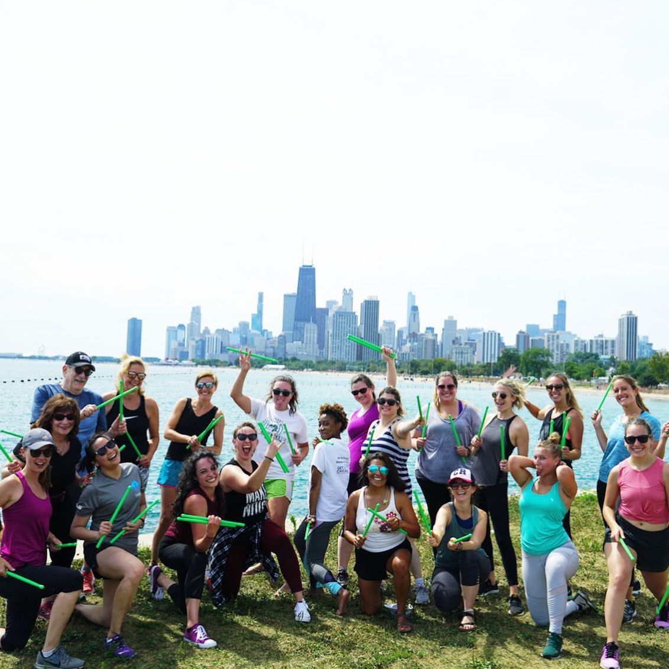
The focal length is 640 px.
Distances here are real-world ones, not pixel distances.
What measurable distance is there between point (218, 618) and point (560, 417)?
12.4 ft

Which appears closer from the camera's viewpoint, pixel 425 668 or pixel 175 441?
pixel 425 668

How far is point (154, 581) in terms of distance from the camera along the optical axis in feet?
19.5

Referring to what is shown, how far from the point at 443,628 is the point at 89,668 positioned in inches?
112

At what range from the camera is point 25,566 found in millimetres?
4760

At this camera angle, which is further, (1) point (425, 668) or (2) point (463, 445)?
(2) point (463, 445)

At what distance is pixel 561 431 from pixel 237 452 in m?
3.21

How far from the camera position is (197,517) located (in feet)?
17.5

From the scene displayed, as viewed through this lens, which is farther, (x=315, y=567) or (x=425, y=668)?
(x=315, y=567)

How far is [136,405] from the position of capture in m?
6.56

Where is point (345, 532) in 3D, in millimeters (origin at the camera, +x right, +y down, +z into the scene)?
(102, 1846, 6032)

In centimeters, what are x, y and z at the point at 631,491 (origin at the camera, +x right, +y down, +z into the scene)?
(248, 131, 541)

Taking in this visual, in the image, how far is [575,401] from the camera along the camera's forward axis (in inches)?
259

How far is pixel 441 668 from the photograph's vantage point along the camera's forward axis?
15.8ft

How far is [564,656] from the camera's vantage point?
508cm

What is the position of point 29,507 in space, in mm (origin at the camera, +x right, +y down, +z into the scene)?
(-2252, 1284, 4767)

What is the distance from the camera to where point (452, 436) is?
640 centimetres

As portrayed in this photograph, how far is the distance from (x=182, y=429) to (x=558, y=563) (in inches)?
149

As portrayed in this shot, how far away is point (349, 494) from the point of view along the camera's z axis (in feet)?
22.4

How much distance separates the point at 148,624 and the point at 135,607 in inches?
16.7

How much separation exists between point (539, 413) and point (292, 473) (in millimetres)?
2841
